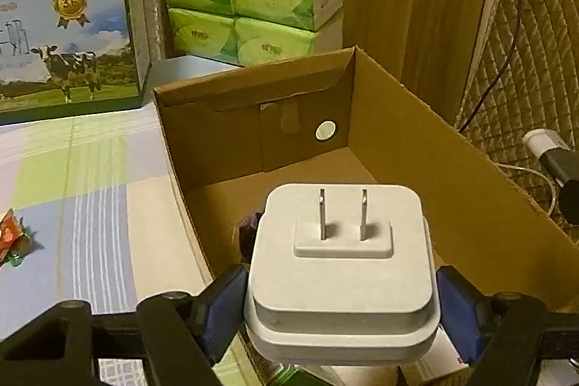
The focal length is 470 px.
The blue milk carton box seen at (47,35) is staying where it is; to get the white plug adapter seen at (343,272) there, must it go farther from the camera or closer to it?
farther
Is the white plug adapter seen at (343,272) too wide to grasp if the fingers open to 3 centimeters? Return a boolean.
True
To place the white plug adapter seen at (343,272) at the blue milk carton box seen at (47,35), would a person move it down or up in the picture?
up
